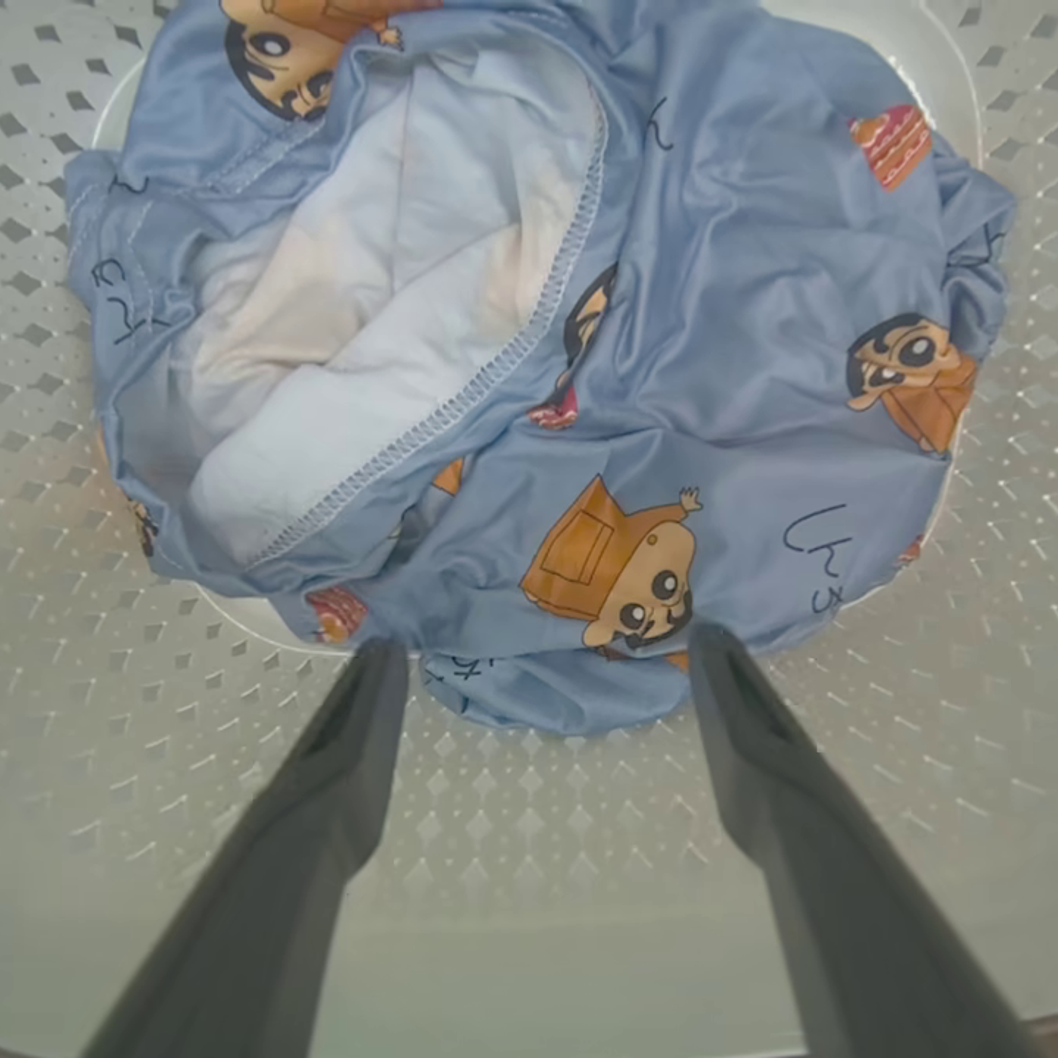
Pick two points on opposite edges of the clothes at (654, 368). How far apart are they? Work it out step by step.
True size ≈ 21.9 cm
Edges: (93, 368), (979, 368)
Apparent size = 979 − 93 = 886 px
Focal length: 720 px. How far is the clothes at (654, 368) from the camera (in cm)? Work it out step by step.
Depth = focal length × true size / apparent size = 720 × 21.9 / 886 = 17.8 cm
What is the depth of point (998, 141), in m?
0.170
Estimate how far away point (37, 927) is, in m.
0.138
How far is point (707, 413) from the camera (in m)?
0.187
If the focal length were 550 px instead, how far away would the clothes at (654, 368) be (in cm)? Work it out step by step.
Depth = focal length × true size / apparent size = 550 × 21.9 / 886 = 13.6 cm
